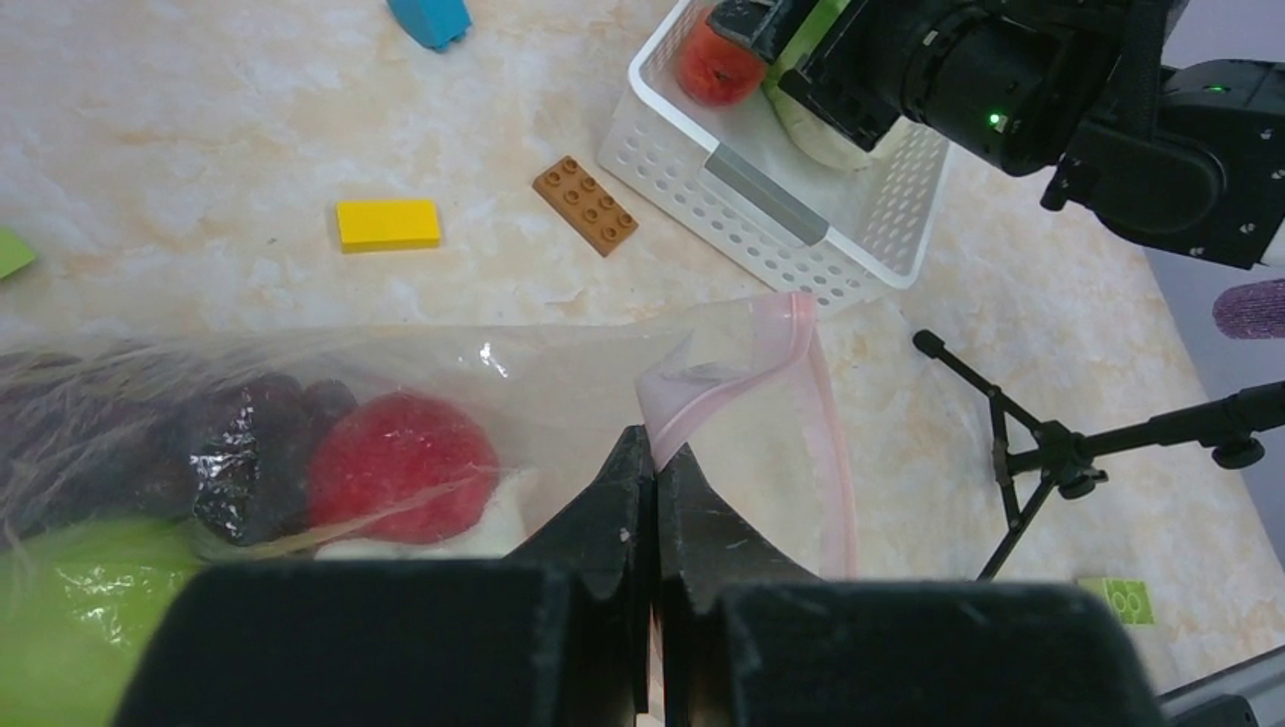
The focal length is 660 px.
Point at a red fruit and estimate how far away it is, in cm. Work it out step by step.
Position in the image: (403, 455)
Endpoints: (317, 451), (496, 485)
Span in the image = sqrt((496 - 317)^2 + (485 - 451)^2) = 182 px
True span ≈ 7.9 cm
Depth = focal length * true span / span in the image = 660 * 7.9 / 182 = 28.6 cm
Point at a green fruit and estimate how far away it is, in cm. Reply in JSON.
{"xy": [96, 576], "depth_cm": 24.0}
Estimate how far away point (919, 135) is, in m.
0.498
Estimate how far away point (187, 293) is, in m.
0.310
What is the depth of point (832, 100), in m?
0.368
